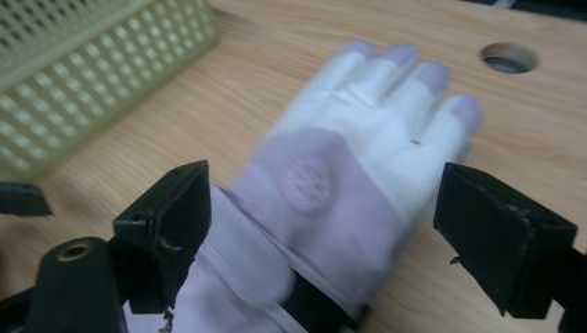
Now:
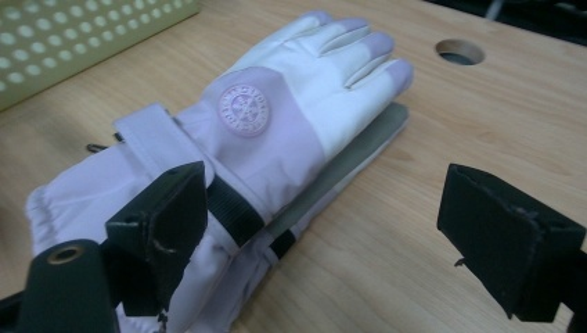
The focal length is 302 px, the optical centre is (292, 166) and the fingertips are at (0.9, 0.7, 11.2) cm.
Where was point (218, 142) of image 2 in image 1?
[287, 229]
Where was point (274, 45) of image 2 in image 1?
[324, 95]
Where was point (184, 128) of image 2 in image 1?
[242, 206]
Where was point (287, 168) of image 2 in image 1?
[364, 248]
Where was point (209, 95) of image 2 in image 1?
[265, 163]
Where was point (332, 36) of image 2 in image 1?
[386, 78]
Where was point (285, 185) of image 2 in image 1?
[366, 270]
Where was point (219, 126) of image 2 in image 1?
[285, 209]
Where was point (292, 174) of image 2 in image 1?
[372, 255]
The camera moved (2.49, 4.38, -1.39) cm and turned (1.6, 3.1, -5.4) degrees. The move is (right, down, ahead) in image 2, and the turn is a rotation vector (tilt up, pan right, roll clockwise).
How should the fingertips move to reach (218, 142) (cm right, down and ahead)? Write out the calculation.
Same point in image 1: (287, 229)
Lens distortion: small
With the camera's turn undone = (287, 229) rotated by (-1.6, -3.1, 5.4) degrees = (264, 237)
Disparity in y = 237 - 142 = 95 px
Pixels from centre = 237 - 166 = 71 px
Depth = (focal length × move down - pixels from centre × move ahead) / disparity = (302 × 4.38 - 71 × (-1.39)) / 95 = (1322.76 - (-98.69)) / 95 = 1421.45 / 95 = 15.0 cm
Right of the camera = (x - centre x) × depth / focal length = (218 - 292) × 15.0 / 302 = -3.7 cm
Down from the camera = (y - centre y) × depth / focal length = (142 - 166) × 15.0 / 302 = -1.2 cm
From the fingertips = (right, down, depth) - fingertips = (-3.7, -1.2, 15.0) - (0.9, 0.7, 11.2) = (-4.6, -1.9, 3.8) cm
If I closed now, would that point be between the fingertips? no
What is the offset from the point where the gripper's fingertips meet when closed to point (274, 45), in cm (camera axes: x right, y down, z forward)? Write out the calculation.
Same point in image 1: (324, 95)
Lens distortion: small
With the camera's turn undone = (324, 95) rotated by (-1.6, -3.1, 5.4) degrees = (313, 107)
Disparity in y = 107 - 45 = 62 px
Pixels from centre = 107 - 166 = -59 px
Depth = (focal length × move down - pixels from centre × move ahead) / disparity = (302 × 4.38 - (-59) × (-1.39)) / 62 = (1322.76 - 82.01) / 62 = 1240.75 / 62 = 20.0 cm
Right of the camera = (x - centre x) × depth / focal length = (274 - 292) × 20.0 / 302 = -1.2 cm
Down from the camera = (y - centre y) × depth / focal length = (45 - 166) × 20.0 / 302 = -8.0 cm
From the fingertips = (right, down, depth) - fingertips = (-1.2, -8.0, 20.0) - (0.9, 0.7, 11.2) = (-2.1, -8.7, 8.8) cm
If I closed now, would that point be between the fingertips? no
